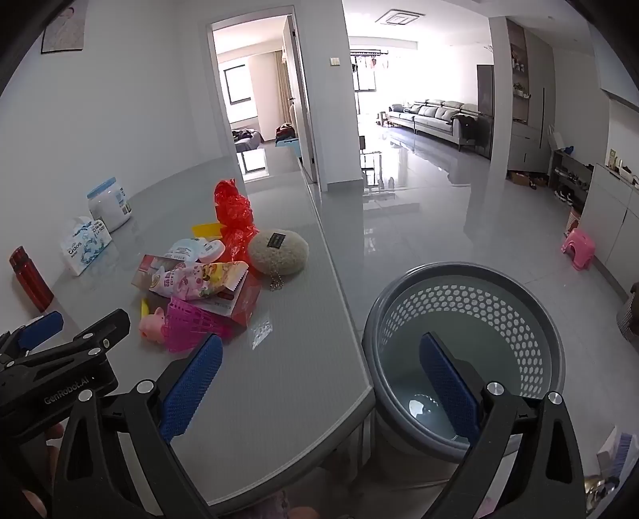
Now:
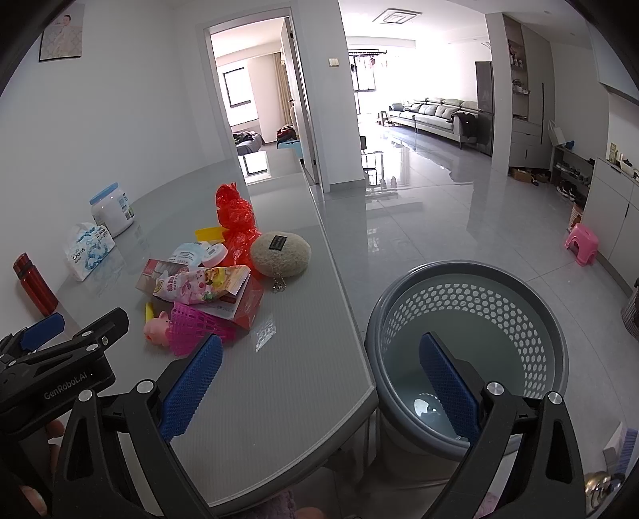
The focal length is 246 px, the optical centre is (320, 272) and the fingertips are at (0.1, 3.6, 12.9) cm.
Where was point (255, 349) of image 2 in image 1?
[252, 346]
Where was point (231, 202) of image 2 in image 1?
[230, 198]
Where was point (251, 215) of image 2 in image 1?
[249, 212]
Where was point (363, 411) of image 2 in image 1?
[360, 412]
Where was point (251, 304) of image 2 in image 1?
[248, 300]
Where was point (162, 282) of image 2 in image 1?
[159, 277]
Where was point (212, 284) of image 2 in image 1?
[209, 279]
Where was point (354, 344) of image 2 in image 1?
[351, 344]
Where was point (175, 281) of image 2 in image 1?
[172, 276]
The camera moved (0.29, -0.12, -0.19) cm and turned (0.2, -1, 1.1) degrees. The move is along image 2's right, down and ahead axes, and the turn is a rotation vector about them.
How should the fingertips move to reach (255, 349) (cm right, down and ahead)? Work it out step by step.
In image 1: (252, 346)
Lens distortion: small
Corrected for the turn = (252, 346) rotated by (-0.2, 1, -1.1) degrees = (258, 348)
Disparity in x = 258 - 255 = 3 px, too small to triangulate
Estimated depth ≈ 23.4 cm
Right of the camera ≈ -6.6 cm
Down from the camera ≈ 7.7 cm
Offset = (right, down, depth) - fingertips = (-6.6, 7.7, 23.4) - (0.1, 3.6, 12.9) = (-6.7, 4.1, 10.5) cm
Is that point where the fingertips would close? no
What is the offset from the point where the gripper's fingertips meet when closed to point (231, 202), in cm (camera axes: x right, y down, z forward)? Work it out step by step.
In image 1: (230, 198)
Lens distortion: small
Corrected for the turn = (230, 198) rotated by (-0.2, 1, -1.1) degrees = (234, 201)
Disparity in x = 234 - 231 = 3 px, too small to triangulate
Estimated depth ≈ 32.1 cm
Right of the camera ≈ -12.6 cm
Down from the camera ≈ -10.0 cm
Offset = (right, down, depth) - fingertips = (-12.6, -10.0, 32.1) - (0.1, 3.6, 12.9) = (-12.7, -13.6, 19.2) cm
Is that point where the fingertips would close? no
